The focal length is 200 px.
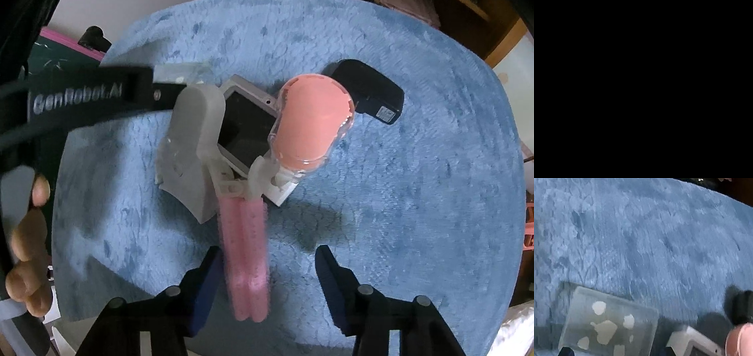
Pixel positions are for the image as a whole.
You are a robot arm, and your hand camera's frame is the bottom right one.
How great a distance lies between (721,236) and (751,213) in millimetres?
109

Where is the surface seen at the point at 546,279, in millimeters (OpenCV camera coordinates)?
(-77, 8, 142)

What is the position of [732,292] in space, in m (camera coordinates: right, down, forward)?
(0.097, 0.024, 0.196)

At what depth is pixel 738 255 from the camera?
0.732ft

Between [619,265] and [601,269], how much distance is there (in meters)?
0.016

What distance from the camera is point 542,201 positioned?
17.2 cm

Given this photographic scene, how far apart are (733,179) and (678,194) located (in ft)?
2.370

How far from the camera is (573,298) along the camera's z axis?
14.4 cm

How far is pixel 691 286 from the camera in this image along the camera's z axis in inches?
7.14

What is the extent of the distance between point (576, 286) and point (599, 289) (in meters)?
0.019

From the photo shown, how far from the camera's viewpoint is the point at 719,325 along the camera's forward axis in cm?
17.5

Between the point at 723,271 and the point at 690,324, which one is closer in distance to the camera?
the point at 690,324

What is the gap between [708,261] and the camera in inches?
7.89

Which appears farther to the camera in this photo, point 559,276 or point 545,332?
point 559,276

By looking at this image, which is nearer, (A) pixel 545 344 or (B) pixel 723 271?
(A) pixel 545 344

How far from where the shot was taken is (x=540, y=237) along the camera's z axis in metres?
0.156

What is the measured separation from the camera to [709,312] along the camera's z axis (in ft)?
0.581

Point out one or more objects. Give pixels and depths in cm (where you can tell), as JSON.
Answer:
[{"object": "clear plastic box", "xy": [608, 334]}, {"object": "blue plush cloth", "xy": [614, 232], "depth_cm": 18.0}]
